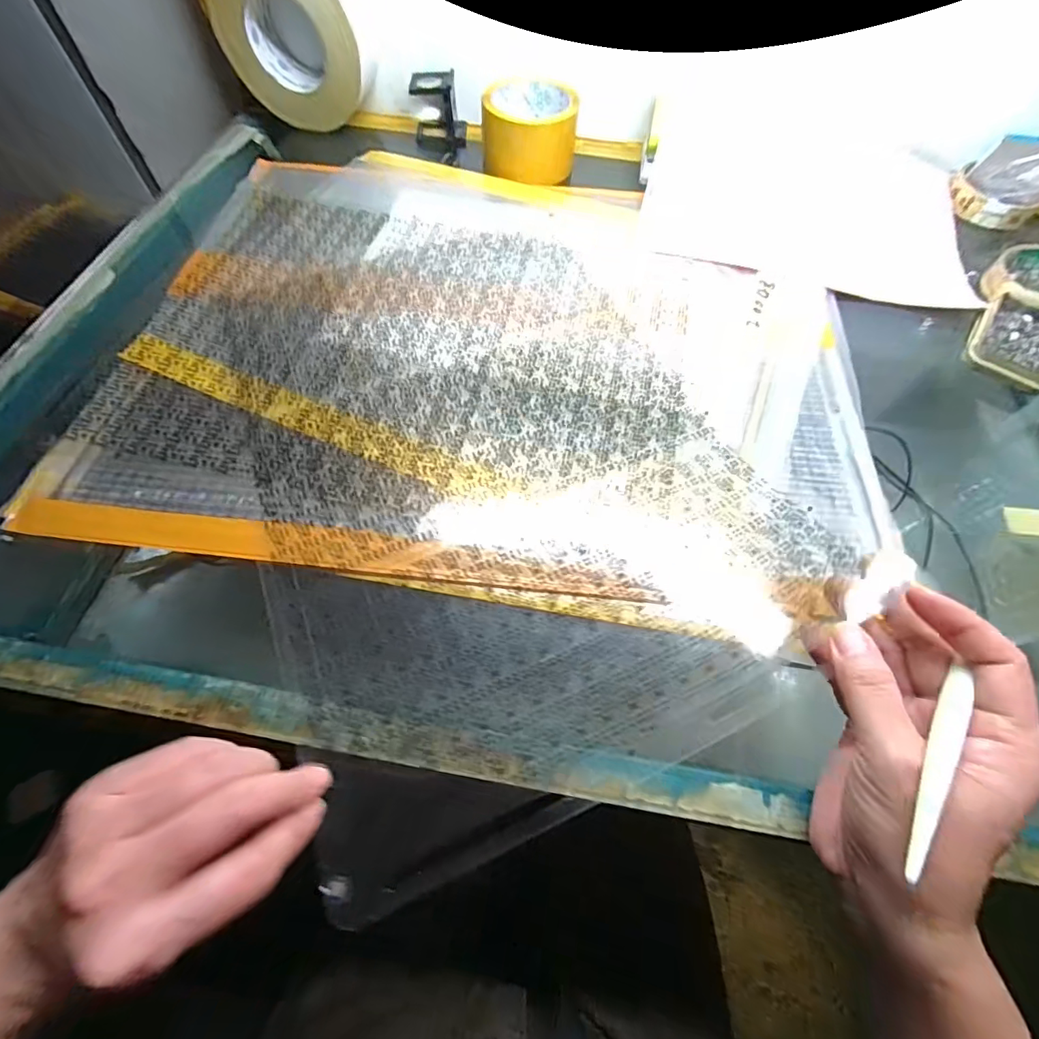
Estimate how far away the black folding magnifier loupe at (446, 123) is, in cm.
51.0
